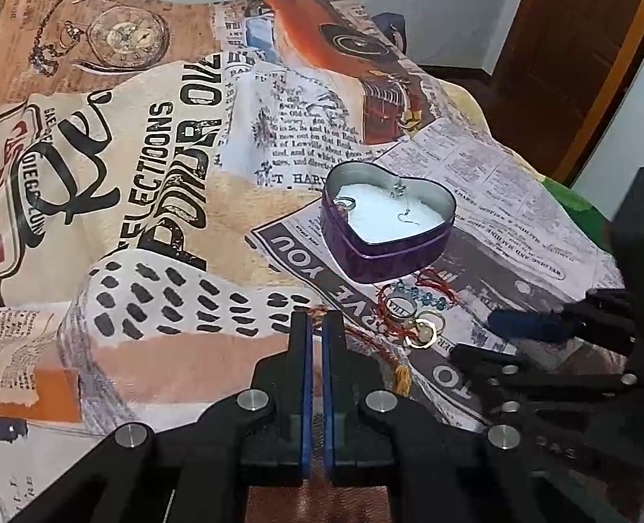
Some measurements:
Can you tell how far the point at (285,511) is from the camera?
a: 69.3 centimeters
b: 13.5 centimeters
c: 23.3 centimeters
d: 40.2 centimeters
b

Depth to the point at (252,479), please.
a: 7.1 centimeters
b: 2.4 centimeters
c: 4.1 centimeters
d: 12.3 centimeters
a

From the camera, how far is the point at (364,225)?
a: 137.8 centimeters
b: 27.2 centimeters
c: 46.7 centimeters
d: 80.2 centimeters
b

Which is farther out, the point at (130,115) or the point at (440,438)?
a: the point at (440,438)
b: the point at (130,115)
b

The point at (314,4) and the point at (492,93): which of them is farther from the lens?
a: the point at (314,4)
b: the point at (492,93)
b

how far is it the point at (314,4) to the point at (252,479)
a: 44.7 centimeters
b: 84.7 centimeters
b

